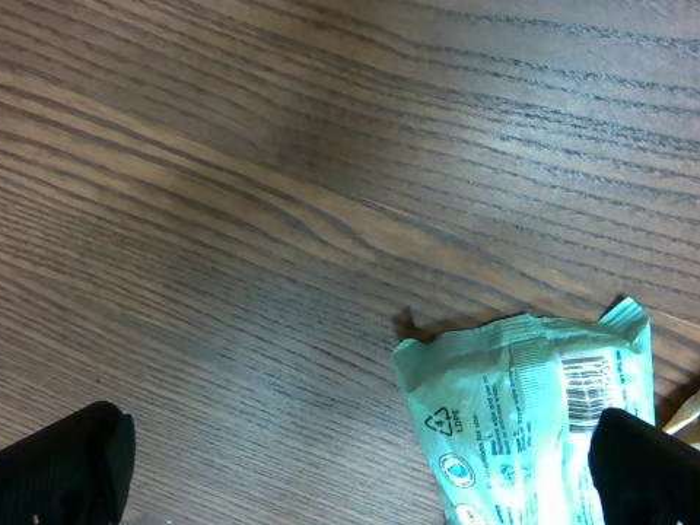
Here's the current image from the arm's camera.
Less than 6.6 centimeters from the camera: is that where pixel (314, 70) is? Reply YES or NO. NO
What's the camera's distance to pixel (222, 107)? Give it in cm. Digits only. 15.4
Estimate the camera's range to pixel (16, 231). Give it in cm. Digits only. 17.5
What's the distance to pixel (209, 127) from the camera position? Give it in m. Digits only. 0.156
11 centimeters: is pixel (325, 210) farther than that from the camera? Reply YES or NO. YES
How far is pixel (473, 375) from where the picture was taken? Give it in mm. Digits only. 148
